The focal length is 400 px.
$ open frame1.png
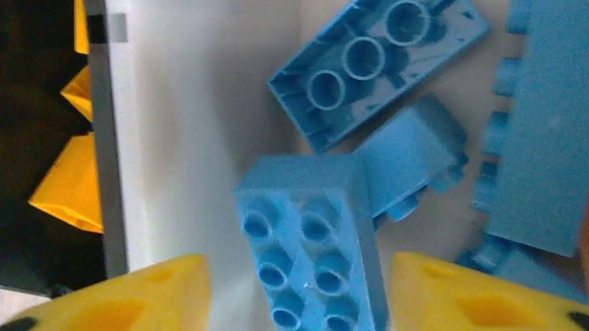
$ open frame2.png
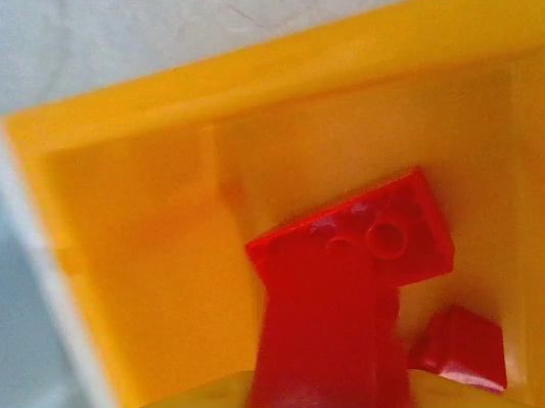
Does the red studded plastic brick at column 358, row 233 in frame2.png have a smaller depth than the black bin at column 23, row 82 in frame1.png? yes
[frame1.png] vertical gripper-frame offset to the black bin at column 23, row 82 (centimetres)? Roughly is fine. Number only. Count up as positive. 1
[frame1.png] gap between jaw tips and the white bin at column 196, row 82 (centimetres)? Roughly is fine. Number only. 6
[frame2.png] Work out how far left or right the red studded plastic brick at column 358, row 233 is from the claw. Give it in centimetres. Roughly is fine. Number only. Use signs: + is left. -1
